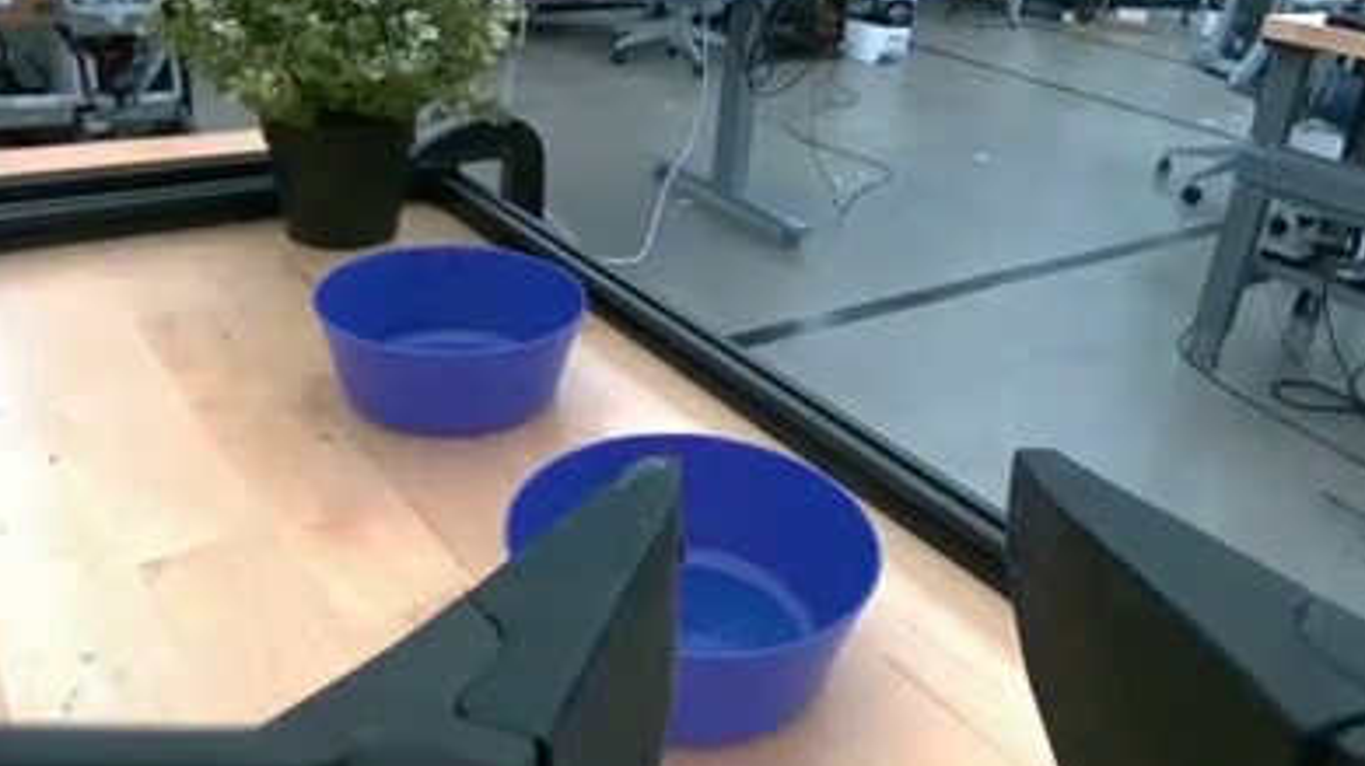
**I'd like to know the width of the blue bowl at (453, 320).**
0.101 meters

